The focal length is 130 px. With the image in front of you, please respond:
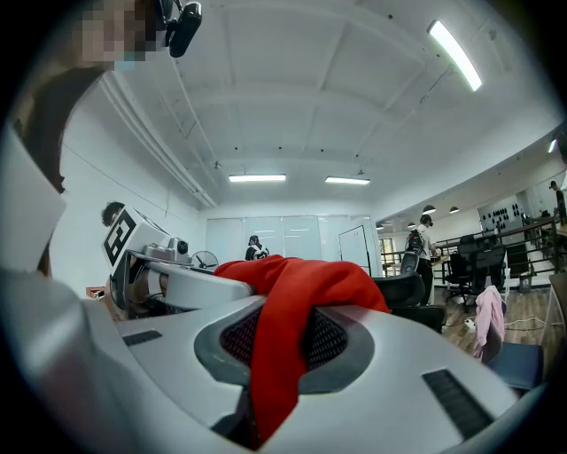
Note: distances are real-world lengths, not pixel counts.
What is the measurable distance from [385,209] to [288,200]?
3.403m

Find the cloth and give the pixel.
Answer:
(284, 347)

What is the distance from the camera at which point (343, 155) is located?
3.443 meters

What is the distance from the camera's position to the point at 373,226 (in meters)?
4.488

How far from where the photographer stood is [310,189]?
4453 millimetres

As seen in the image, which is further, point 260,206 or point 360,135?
point 260,206

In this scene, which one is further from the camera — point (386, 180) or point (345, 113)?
point (386, 180)

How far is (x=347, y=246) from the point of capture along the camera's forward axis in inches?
137.74

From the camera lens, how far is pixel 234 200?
13.221 feet

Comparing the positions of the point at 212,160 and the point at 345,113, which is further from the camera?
the point at 212,160

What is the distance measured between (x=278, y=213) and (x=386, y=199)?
12.232 feet

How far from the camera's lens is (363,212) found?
4.535 meters

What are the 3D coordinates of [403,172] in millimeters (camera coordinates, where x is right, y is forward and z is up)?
(3545, 3072, 1650)

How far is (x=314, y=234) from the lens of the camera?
414.0cm

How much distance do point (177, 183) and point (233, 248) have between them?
2307 millimetres

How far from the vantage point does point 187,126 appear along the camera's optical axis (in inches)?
81.63

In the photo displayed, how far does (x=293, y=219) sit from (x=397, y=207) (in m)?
3.393

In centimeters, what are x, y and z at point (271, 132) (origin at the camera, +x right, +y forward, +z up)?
(-32.4, 271.1, 219.8)
